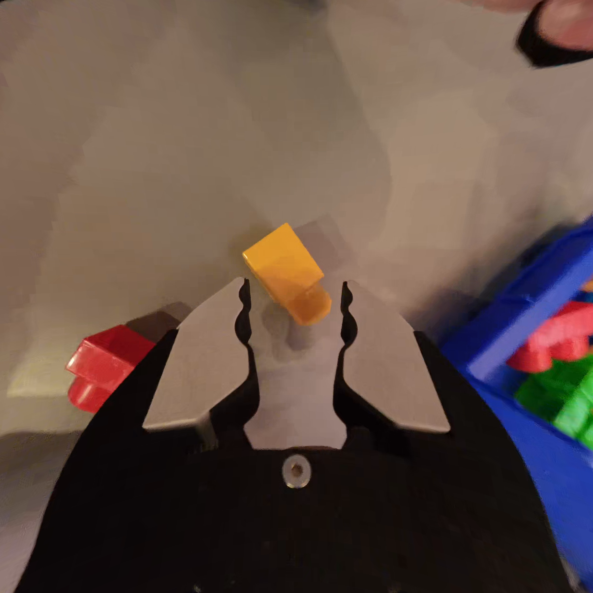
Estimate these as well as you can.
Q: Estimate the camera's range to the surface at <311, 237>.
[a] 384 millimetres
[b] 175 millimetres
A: [b]
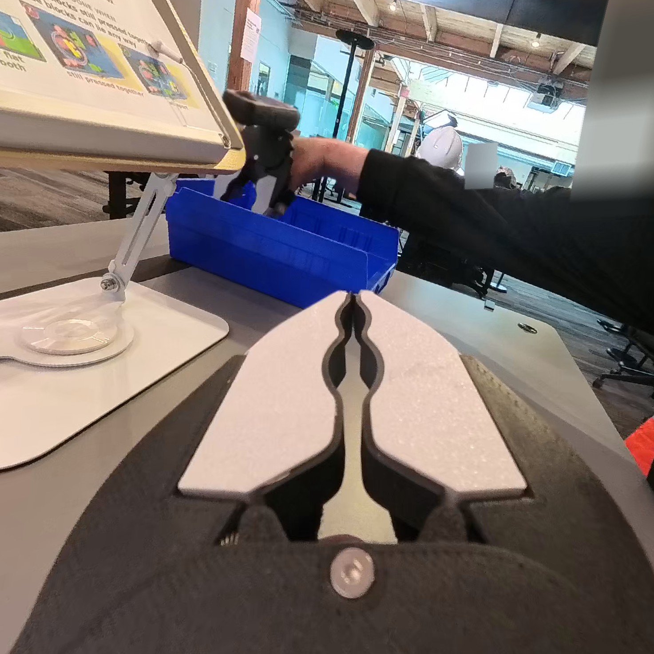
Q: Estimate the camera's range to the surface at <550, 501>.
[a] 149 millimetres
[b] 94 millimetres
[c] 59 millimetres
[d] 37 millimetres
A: [c]
